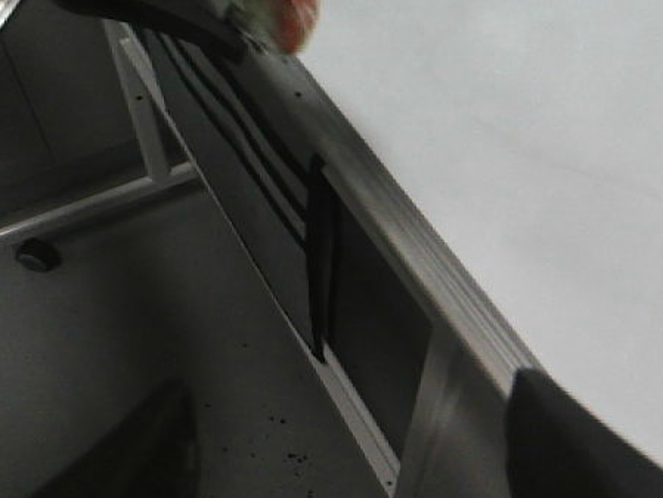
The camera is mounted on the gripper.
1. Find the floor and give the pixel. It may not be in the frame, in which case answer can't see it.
(x=74, y=334)
